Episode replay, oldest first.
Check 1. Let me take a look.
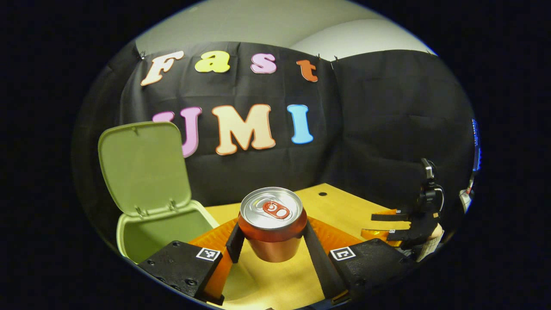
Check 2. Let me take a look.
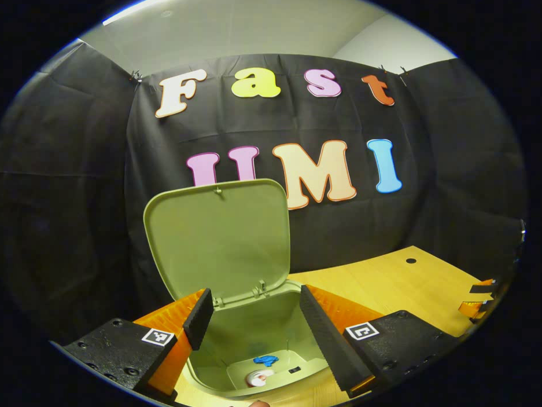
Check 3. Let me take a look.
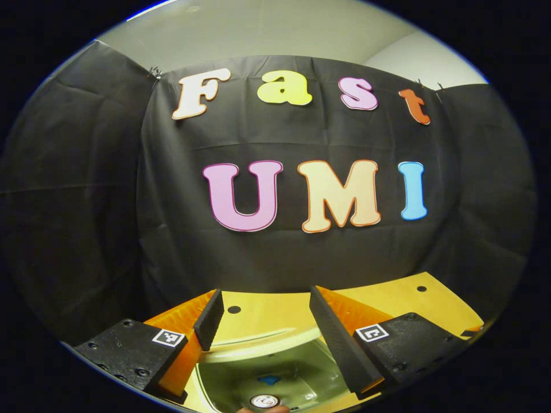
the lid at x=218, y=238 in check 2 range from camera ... 20.6 centimetres
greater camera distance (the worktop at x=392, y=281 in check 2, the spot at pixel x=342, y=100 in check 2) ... the spot at pixel x=342, y=100 in check 2
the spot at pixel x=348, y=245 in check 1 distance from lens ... 6.7 centimetres
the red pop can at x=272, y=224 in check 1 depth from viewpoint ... 8.7 centimetres
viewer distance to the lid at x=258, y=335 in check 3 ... 43.9 centimetres
